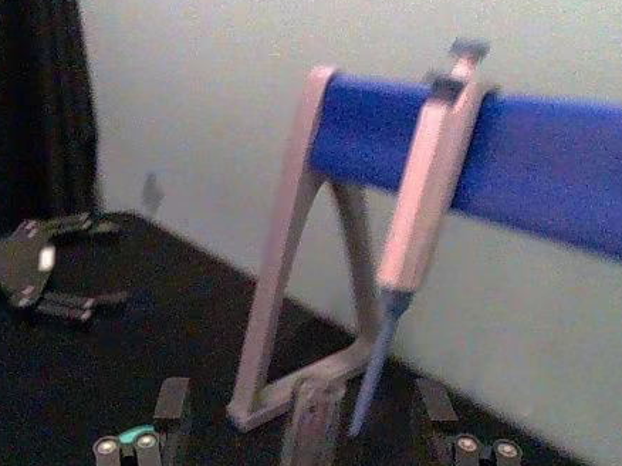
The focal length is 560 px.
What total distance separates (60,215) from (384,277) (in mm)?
828

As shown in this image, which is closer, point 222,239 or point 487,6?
point 487,6

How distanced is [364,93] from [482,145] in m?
0.096

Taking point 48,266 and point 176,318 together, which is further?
point 176,318

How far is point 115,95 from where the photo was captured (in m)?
0.879

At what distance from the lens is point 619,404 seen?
40.1 cm

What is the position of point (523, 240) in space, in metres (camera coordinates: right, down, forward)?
(0.158, 0.005, 0.427)

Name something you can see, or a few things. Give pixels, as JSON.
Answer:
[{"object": "tube", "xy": [307, 448]}]

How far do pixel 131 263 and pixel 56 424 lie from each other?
320 millimetres

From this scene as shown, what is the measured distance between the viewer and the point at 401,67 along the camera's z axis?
18.55 inches

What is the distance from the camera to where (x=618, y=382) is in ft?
1.309

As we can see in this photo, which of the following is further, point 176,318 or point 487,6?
point 176,318

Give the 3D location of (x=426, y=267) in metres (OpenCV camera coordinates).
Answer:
(0.063, 0.019, 0.314)

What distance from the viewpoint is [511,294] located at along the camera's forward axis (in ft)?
1.454

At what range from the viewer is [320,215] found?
0.586 m

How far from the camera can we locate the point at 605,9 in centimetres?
34.9

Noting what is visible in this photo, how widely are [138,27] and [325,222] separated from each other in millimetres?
433

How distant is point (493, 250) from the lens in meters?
0.446
